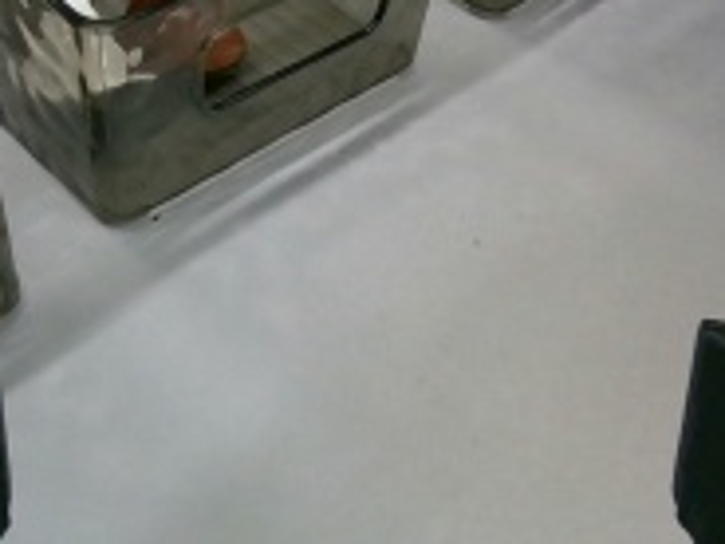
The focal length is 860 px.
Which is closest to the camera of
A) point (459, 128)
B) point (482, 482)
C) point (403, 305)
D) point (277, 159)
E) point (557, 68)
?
point (482, 482)

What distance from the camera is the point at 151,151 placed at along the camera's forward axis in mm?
256

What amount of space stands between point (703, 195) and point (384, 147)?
118mm

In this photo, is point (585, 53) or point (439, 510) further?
point (585, 53)

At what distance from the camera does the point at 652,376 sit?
26.7cm

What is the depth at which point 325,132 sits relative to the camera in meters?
0.32

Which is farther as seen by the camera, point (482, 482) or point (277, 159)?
point (277, 159)

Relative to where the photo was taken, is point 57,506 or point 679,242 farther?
point 679,242

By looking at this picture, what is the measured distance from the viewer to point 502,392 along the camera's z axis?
0.25 m

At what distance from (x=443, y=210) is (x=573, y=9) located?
14.9cm

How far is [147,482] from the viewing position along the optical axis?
0.22 metres

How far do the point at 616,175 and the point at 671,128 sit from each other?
4.2 cm

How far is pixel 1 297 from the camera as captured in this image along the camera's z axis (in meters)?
0.23

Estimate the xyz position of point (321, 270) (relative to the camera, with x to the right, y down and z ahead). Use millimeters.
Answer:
(-14, 0, 272)

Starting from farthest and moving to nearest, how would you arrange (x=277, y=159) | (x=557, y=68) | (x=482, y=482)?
(x=557, y=68)
(x=277, y=159)
(x=482, y=482)

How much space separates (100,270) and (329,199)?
8.2 cm

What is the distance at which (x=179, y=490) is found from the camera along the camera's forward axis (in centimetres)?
21.6

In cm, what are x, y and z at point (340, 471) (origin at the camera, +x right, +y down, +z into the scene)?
(-0.6, 5.4, 22.8)

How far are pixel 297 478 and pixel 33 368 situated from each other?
8.1 centimetres

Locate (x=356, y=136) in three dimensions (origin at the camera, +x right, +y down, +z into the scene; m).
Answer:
(-0.003, -0.050, 0.317)

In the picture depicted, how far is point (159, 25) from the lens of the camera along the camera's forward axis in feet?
0.74

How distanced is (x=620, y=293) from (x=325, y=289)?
9.7 cm

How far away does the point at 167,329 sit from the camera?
248 mm
